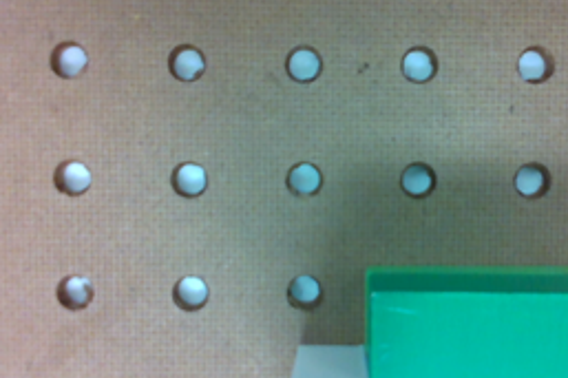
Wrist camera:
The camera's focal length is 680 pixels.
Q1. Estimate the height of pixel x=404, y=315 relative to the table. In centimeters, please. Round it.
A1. 3

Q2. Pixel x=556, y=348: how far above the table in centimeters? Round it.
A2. 4

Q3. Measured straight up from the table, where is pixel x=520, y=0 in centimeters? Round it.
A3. 0

